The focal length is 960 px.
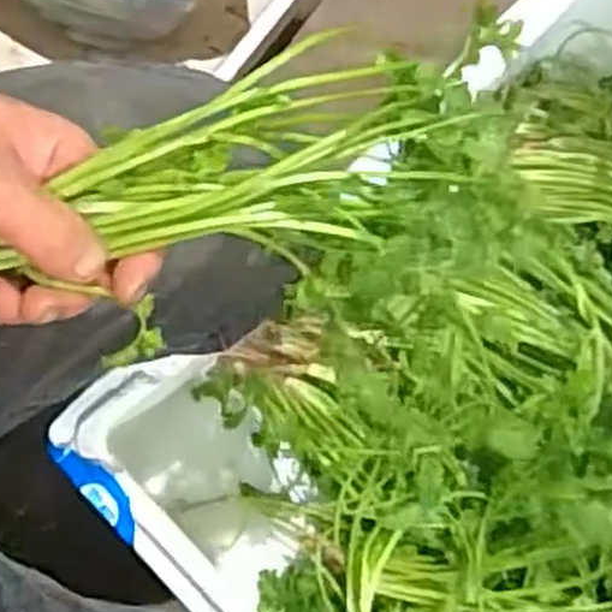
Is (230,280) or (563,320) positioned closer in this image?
(230,280)

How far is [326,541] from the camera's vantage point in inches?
27.16

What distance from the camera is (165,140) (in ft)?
1.194

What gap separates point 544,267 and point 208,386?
0.863 ft

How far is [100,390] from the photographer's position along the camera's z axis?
0.556m

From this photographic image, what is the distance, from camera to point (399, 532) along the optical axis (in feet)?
2.178

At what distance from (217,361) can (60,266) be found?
0.375 metres

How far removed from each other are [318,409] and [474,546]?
0.134m

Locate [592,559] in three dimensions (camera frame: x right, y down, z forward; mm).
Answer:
(176, 157, 650)

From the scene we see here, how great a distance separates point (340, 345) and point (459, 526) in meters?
0.145

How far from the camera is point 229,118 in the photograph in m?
0.368

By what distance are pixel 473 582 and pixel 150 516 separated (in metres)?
0.218

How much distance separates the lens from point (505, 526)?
2.172ft

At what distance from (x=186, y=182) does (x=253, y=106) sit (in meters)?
0.040

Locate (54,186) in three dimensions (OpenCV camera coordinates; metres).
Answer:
(-0.098, -0.046, 0.363)

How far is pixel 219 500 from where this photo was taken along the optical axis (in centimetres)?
72.4

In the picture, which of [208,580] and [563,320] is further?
[563,320]

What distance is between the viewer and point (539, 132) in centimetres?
77.6

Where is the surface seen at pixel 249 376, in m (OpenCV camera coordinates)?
(-0.044, 0.051, 0.719)

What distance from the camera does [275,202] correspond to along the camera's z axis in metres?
0.365
